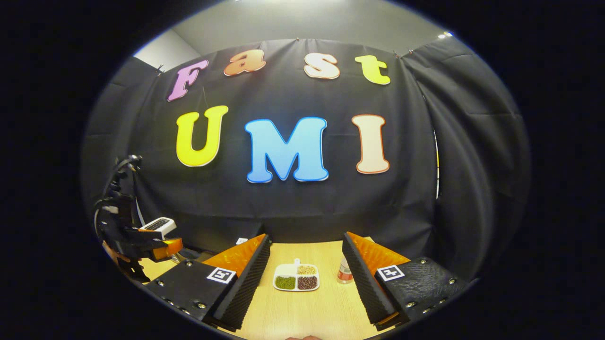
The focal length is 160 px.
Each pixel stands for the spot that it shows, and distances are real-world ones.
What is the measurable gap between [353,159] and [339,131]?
5.70 inches

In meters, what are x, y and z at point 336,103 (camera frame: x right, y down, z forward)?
(0.139, -0.336, 0.566)

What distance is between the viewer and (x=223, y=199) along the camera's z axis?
2.021 feet

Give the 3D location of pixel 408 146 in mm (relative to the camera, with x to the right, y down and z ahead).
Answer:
(484, -141, 562)

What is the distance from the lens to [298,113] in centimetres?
57.1

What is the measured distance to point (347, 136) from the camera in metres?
0.583

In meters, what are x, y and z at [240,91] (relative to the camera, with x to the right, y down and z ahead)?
(-0.287, -0.423, 0.554)

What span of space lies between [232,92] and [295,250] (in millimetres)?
879

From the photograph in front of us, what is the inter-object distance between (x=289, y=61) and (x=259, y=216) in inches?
33.65

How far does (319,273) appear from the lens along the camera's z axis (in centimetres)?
43.3

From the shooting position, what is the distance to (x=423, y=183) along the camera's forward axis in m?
0.549

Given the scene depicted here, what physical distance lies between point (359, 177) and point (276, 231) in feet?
1.508

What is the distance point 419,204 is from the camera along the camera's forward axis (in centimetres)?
56.1

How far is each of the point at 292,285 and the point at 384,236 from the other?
51.9 centimetres

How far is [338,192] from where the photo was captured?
2.016 feet

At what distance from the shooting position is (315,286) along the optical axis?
1.157 feet

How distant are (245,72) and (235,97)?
0.180 meters

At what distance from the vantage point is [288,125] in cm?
57.8
